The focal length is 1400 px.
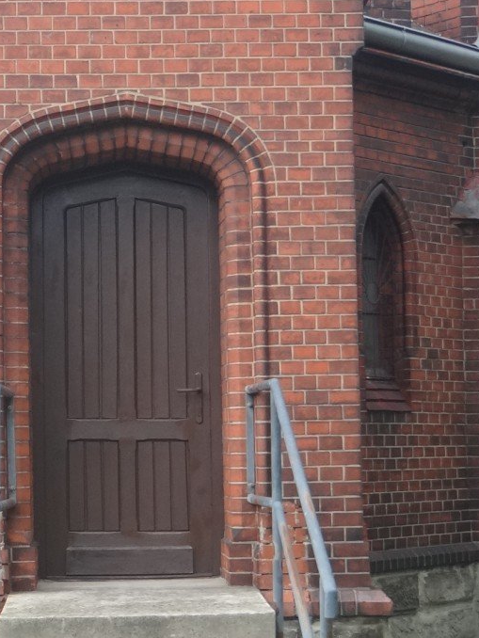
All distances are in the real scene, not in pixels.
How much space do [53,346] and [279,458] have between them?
160 centimetres

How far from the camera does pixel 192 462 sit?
8096 millimetres

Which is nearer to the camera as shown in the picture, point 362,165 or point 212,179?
point 212,179

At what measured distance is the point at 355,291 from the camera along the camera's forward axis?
7.93 m

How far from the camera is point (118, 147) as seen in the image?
7925 millimetres

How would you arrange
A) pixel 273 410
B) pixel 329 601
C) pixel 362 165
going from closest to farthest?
pixel 329 601 < pixel 273 410 < pixel 362 165

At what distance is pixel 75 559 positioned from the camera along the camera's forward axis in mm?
8033

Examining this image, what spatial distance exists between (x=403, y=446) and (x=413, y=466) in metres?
0.17

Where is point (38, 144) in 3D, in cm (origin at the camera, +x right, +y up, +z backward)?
(-113, 98, -783)

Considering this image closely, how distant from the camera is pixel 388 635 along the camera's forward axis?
7708 mm

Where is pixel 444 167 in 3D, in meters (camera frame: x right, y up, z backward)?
(1.49, 1.11, -10.39)

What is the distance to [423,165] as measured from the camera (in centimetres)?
1021

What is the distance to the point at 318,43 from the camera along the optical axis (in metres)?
7.95

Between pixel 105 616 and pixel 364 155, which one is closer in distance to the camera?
pixel 105 616

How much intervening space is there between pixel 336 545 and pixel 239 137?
2317 mm

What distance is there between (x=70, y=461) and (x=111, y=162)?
1.75 m

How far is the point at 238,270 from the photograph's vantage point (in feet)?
25.7

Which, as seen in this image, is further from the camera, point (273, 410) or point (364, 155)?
point (364, 155)

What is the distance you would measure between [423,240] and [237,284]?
2.68 m

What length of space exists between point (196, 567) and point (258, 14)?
3168 millimetres

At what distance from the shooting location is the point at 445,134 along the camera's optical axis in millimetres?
10445

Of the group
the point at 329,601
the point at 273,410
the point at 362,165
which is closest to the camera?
the point at 329,601

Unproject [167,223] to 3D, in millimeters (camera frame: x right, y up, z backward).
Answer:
(-427, 561, -8236)
